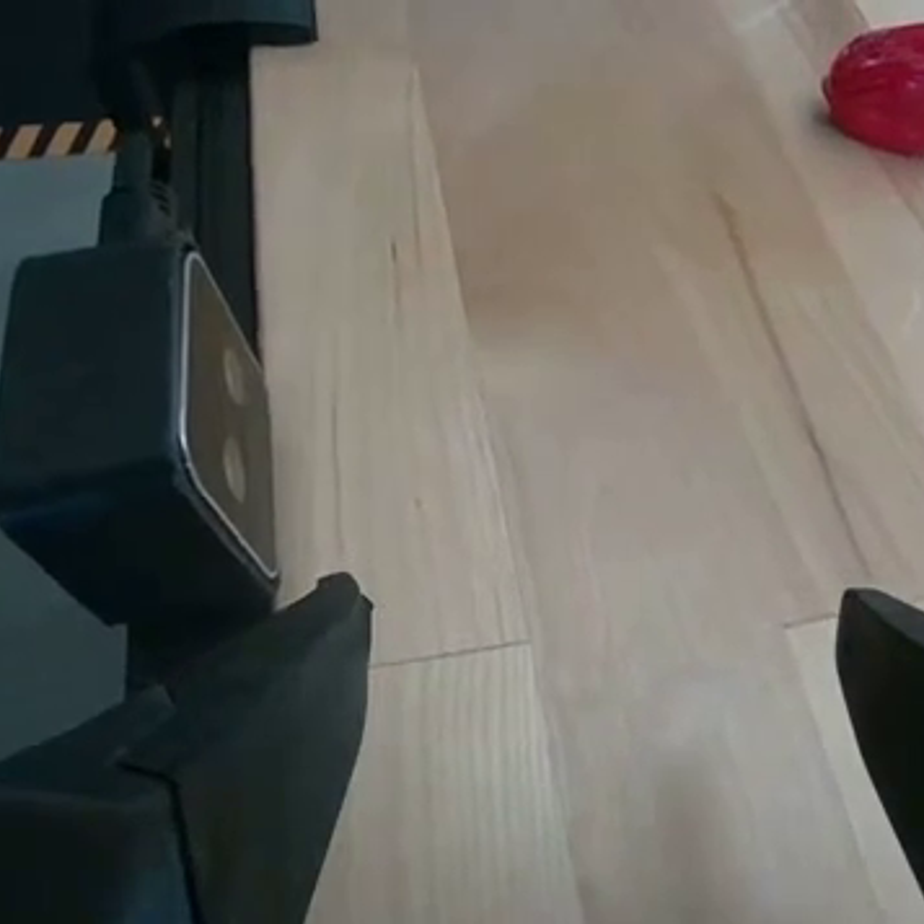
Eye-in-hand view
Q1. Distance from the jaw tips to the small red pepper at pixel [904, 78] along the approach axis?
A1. ~137 millimeters.

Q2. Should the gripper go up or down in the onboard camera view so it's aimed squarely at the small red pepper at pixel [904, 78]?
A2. Up.

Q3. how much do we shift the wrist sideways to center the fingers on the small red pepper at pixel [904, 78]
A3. Right by 82 millimeters.

